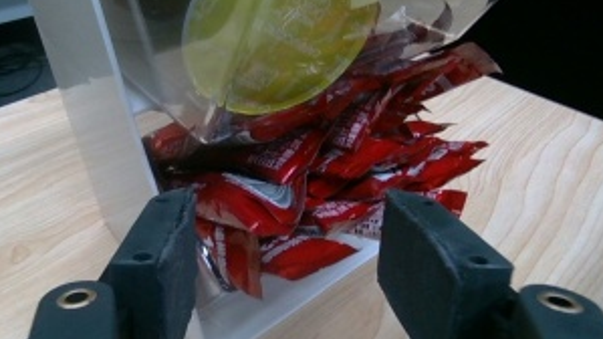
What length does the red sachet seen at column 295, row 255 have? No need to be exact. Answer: 26 mm
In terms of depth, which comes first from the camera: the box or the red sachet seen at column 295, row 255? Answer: the box
